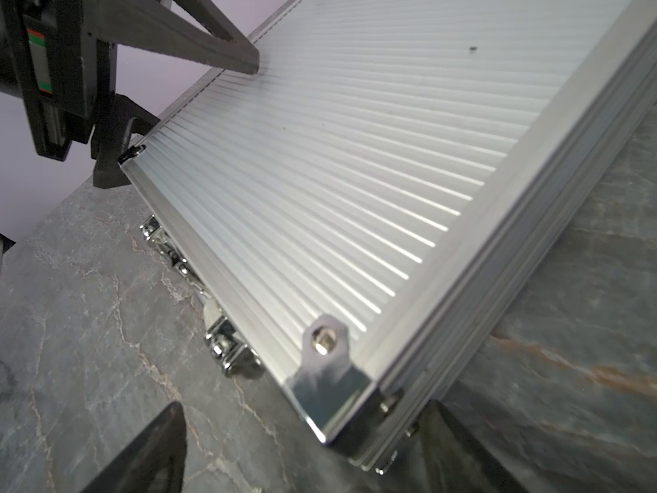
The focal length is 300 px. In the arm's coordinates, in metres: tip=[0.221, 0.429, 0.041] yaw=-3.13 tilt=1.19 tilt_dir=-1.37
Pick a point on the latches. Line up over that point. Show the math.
Latches: at (231, 352)
Going straight down, the gripper lands at: (332, 438)
Gap right in the picture ≈ -0.049 m
Gap up in the picture ≈ 0.038 m
Picture right, in the arm's axes = (cos(yaw), sin(yaw)) = (cos(-3.13), sin(-3.13)) = (-1.000, -0.012)
Picture up, in the arm's axes = (-sin(yaw), cos(yaw)) = (0.012, -1.000)
Move = gap right × picture right + gap up × picture up = -0.049 × (-1.000, -0.012) + 0.038 × (0.012, -1.000) = (0.049, -0.037) m
New position = tip + move = (0.221, 0.429) + (0.049, -0.037) = (0.270, 0.392) m
Distance to move = √(0.049² + (-0.037)²) = 0.061 m
Already lined up (within 0.02 m)? 0.061 ≥ 0.02, so no
